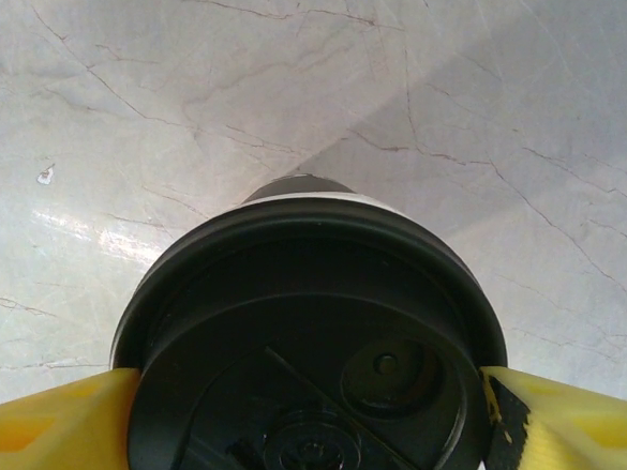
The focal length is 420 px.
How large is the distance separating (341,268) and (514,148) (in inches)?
5.97

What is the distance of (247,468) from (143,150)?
14.7cm

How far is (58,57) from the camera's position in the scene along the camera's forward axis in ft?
0.572

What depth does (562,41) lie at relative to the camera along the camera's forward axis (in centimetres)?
18.1

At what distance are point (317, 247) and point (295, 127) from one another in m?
0.117

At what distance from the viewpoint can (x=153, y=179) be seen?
0.192 m

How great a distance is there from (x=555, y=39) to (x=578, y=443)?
0.582 feet

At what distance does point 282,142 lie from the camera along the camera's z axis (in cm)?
18.9

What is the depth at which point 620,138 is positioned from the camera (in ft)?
0.638

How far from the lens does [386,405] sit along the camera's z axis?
87 millimetres

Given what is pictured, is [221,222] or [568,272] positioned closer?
[221,222]

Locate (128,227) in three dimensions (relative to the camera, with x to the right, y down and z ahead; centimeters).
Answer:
(-8.8, -0.4, 19.8)

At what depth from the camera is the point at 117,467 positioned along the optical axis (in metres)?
0.079

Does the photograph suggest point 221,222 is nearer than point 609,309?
Yes

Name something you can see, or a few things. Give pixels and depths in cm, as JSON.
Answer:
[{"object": "takeout coffee", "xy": [308, 316], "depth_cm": 7.5}]

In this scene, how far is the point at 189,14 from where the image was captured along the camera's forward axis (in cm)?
17.2

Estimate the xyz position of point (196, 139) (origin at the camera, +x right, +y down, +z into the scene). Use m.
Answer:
(-0.052, -0.043, 0.187)
